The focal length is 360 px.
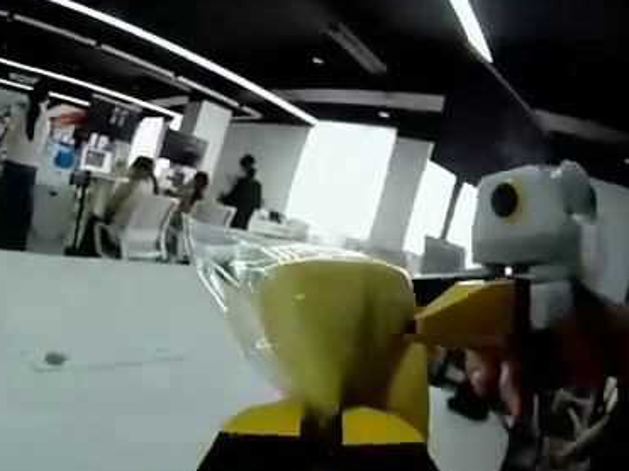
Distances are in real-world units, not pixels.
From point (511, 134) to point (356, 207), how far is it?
3.525 m

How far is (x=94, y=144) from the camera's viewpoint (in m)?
2.758

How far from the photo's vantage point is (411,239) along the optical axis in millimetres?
3965

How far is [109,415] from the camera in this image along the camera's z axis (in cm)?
35.9

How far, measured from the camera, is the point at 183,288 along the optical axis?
913 millimetres

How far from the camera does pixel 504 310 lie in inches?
6.59

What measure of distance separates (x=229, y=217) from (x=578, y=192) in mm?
2824

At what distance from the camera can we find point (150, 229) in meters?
2.459

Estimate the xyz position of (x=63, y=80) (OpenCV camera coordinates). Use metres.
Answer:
(-4.315, -2.613, 4.594)

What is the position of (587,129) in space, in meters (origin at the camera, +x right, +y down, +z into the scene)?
(2.317, -0.891, 2.299)

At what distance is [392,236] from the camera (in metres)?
4.104

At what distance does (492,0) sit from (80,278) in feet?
8.491

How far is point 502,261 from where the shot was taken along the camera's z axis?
22.6 centimetres

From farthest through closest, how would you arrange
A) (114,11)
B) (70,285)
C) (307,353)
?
(114,11), (70,285), (307,353)

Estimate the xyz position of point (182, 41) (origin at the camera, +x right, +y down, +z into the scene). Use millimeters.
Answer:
(-1621, -2342, 3683)

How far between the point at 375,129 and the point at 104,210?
330.6 centimetres

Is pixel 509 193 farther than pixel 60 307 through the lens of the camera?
No

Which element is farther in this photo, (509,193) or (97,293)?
(97,293)

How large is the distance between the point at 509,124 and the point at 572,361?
87.9 centimetres

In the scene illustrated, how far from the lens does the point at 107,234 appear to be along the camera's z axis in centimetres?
231.8

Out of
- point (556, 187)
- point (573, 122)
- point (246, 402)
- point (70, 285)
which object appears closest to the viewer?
point (556, 187)

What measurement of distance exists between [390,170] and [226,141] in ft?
9.633

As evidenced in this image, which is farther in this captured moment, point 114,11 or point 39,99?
point 114,11
